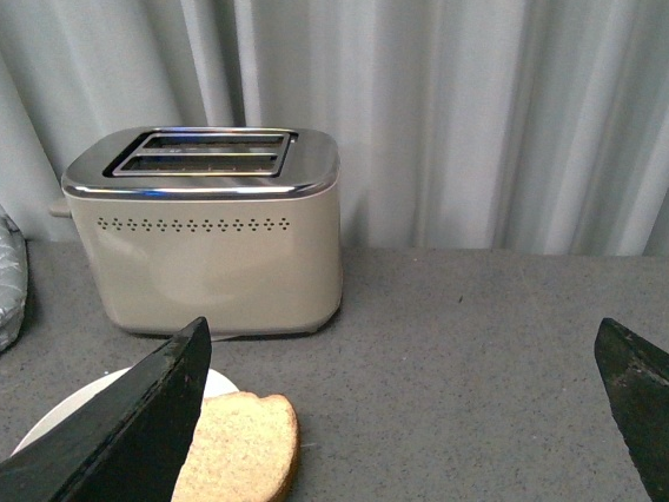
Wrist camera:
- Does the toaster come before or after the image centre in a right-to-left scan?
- after
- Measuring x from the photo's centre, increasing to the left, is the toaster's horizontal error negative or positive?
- positive
